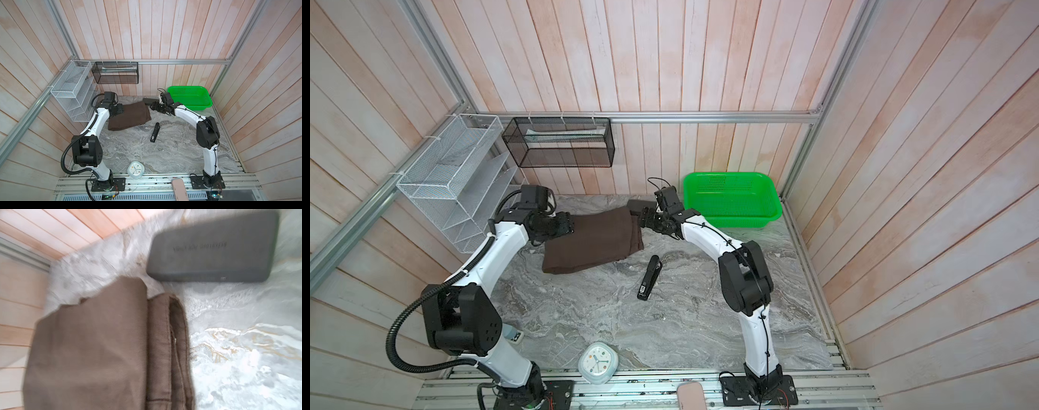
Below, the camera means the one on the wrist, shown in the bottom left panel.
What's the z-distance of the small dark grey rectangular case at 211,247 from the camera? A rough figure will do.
19 cm
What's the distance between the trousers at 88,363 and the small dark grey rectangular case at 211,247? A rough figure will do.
23 cm
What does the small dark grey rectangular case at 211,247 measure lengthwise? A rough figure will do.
16 cm
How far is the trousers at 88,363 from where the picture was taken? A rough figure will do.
25 cm
